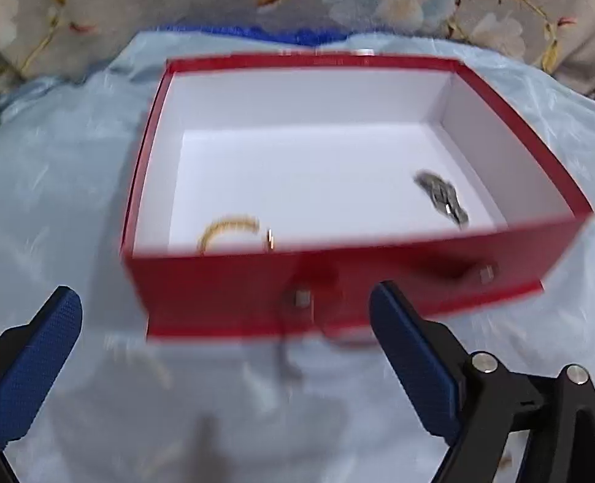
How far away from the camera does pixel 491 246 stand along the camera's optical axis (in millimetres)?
213

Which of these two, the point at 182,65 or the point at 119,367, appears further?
the point at 182,65

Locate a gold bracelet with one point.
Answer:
(231, 231)

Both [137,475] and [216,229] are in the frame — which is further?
[216,229]

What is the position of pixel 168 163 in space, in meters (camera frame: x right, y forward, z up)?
(-0.109, 0.303, 0.065)

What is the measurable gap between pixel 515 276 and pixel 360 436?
16.2 centimetres

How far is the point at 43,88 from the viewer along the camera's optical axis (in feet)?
1.345

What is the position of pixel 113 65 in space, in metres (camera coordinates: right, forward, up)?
(-0.234, 0.408, 0.226)

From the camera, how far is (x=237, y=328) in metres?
0.240

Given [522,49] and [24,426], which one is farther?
[522,49]

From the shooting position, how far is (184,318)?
0.224 meters

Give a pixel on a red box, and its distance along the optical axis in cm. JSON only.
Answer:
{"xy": [519, 127], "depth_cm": 29.8}

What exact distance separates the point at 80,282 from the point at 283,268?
0.169 m

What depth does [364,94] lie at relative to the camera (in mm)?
385

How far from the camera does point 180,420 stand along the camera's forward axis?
0.204 meters

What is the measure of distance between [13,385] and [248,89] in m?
0.352

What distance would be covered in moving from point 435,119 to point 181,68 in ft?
0.998

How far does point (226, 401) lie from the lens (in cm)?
21.6

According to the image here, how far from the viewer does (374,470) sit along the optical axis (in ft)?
0.636
